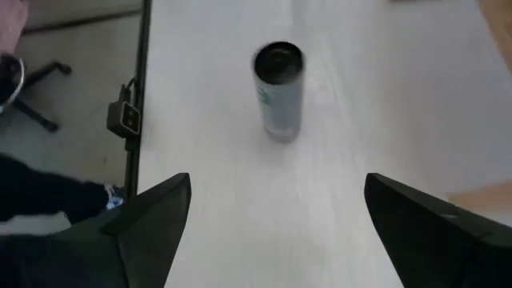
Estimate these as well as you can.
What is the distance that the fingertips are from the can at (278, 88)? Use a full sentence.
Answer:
The straight-line distance between the gripper tips and the can at (278, 88) is 0.179 m.
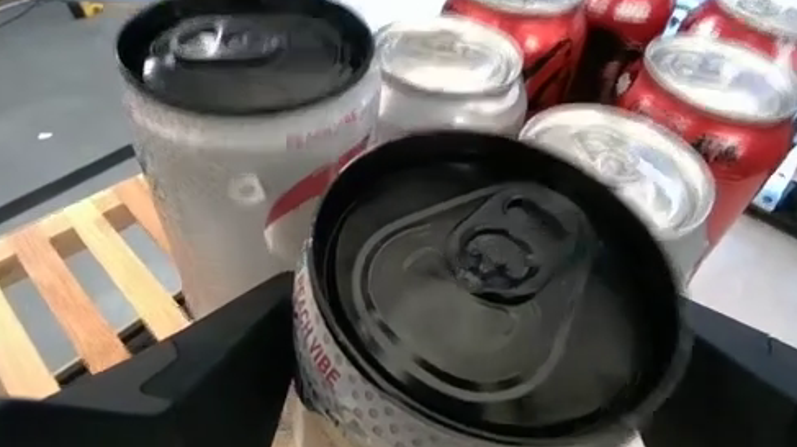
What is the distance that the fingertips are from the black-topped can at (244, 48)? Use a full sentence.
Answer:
The straight-line distance between the gripper tips and the black-topped can at (244, 48) is 0.065 m.
